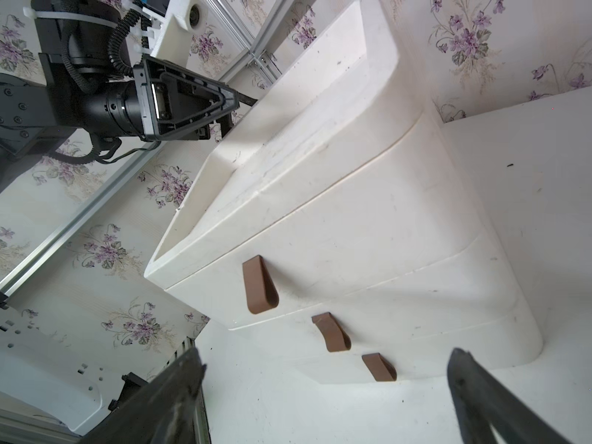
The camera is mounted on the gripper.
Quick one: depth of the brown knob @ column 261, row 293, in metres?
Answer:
It's 0.152 m away.
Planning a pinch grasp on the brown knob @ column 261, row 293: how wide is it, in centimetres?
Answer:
About 1.7 cm.
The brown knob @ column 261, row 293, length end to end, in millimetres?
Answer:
close to 34 mm
